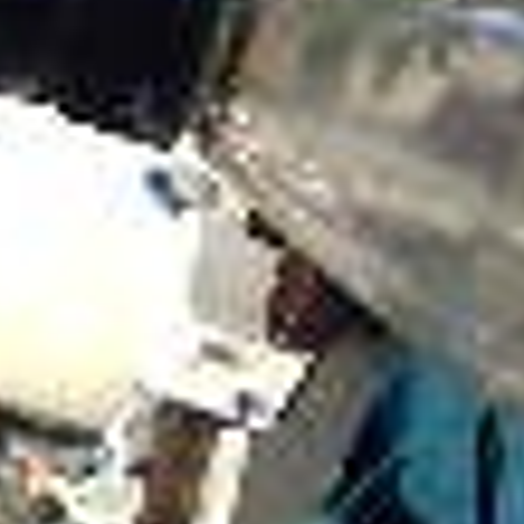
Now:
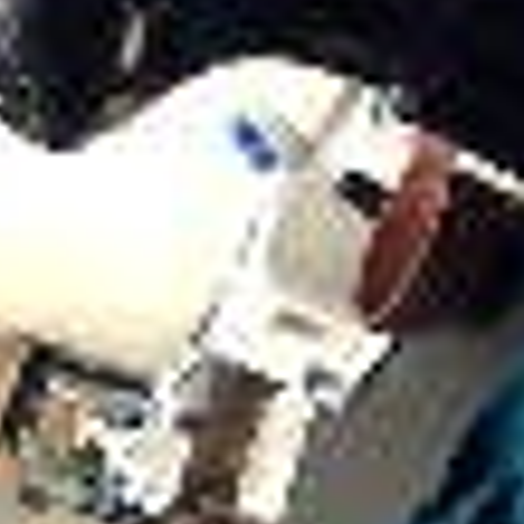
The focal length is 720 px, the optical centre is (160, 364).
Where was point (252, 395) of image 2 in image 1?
[196, 433]
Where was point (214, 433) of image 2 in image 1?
[164, 475]
